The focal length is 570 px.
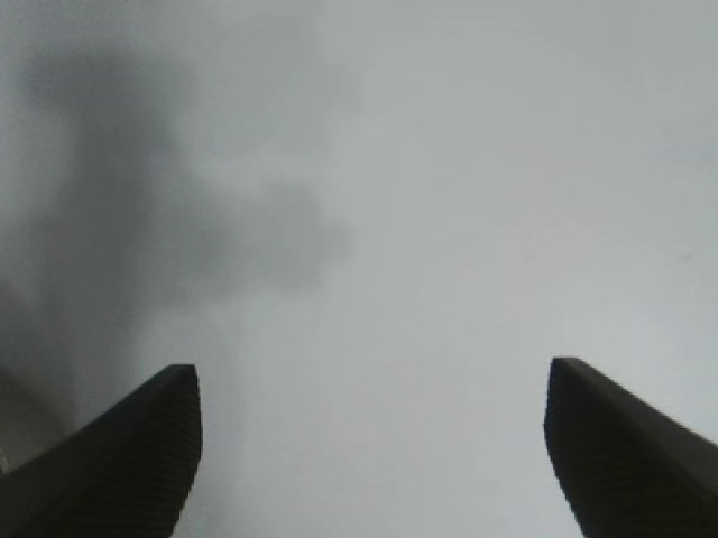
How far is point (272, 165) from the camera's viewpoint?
0.340 m

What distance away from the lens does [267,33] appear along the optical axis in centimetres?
34.3

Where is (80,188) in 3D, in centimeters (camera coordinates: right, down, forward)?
(-16.9, -4.1, 34.7)

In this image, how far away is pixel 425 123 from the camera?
13.16 inches

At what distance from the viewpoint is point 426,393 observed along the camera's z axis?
12.92 inches

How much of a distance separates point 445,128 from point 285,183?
0.324 feet

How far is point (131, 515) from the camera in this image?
0.091m

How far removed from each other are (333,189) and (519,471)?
19.1 cm

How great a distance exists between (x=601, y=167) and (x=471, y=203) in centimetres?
7.5

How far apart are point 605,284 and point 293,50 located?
0.224 meters

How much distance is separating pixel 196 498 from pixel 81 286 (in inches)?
5.57

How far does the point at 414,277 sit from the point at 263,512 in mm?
160

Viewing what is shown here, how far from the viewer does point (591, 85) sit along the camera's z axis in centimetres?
32.7

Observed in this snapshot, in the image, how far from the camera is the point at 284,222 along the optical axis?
339mm

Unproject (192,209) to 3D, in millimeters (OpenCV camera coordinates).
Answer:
(-101, -28, 343)

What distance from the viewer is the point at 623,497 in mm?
91

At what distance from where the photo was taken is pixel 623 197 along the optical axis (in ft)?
1.064

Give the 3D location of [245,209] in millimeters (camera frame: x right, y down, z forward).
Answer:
(-70, -28, 340)
